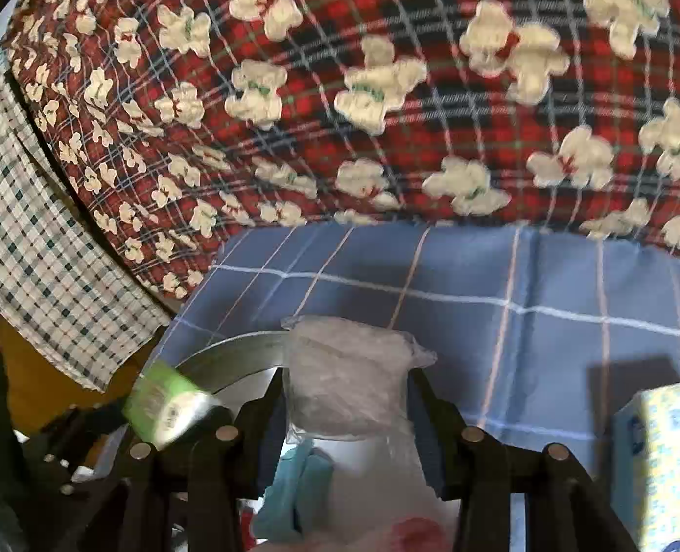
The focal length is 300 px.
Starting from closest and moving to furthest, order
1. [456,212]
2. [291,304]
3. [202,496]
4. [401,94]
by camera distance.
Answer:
[202,496], [401,94], [456,212], [291,304]

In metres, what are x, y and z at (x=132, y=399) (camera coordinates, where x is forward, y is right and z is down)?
(0.151, -0.137, 0.078)

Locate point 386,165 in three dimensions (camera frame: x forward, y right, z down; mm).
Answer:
(252, 40, -99)

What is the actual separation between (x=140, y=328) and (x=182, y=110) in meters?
0.708

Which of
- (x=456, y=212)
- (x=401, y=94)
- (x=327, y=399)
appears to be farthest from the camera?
(x=456, y=212)

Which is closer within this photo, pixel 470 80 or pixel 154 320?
pixel 470 80

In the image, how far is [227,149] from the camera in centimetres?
30.1

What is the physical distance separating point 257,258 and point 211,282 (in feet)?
0.243

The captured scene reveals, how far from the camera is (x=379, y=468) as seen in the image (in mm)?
158

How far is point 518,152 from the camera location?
0.188 meters

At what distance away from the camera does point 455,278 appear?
0.245m

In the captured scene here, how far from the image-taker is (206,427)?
12.9 cm

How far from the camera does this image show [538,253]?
9.00 inches

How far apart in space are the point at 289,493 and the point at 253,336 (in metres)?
0.107

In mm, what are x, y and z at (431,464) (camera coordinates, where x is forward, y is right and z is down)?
(69, 25, 52)

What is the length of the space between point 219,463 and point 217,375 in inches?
6.83

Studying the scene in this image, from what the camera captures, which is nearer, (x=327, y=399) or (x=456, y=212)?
(x=327, y=399)

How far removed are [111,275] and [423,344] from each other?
0.784 meters

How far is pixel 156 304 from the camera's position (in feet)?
2.408

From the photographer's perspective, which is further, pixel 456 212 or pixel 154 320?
pixel 154 320

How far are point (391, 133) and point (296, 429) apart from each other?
21.8 cm

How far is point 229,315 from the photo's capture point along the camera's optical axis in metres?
0.318

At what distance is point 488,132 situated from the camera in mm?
186
